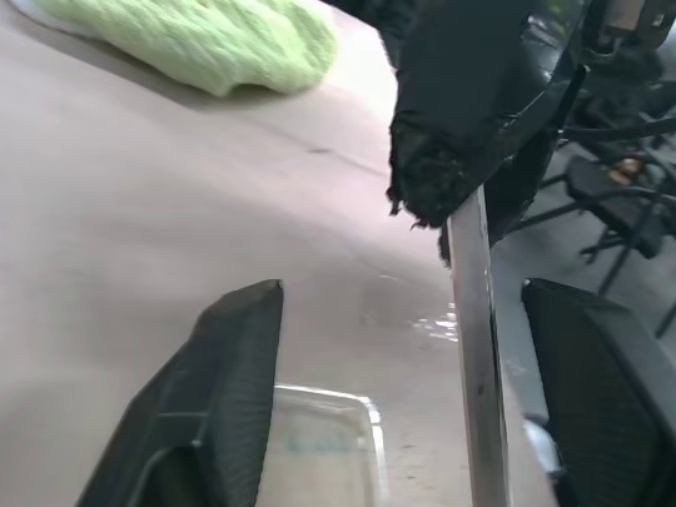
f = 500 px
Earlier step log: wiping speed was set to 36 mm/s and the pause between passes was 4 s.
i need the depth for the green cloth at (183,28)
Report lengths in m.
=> 0.30 m
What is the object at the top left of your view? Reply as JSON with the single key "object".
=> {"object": "cloth"}
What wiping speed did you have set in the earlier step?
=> The wiping speed was set to 36 mm/s.
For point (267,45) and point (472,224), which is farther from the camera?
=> point (267,45)
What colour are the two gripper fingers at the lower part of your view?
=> The gripper fingers are black.
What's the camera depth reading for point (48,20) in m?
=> 0.28 m
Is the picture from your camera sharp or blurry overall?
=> Somewhat blurry and soft
